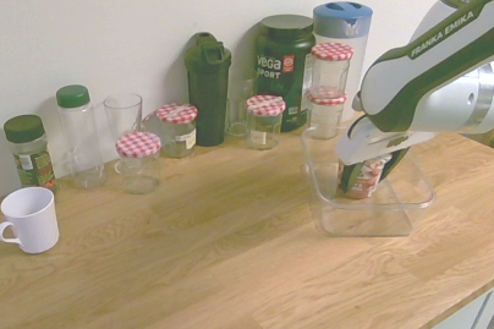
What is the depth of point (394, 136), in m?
0.750
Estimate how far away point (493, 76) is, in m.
0.559
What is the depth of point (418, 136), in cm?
78.0
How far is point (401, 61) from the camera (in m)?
0.544
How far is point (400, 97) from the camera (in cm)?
54.6
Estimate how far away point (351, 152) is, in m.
0.730
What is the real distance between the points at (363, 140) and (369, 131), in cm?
1.6
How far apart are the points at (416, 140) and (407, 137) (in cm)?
2.9
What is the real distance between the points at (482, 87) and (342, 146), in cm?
21.3
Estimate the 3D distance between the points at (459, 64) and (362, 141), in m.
0.247
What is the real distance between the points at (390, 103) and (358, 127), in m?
0.152
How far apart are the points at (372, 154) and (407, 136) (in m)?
0.065
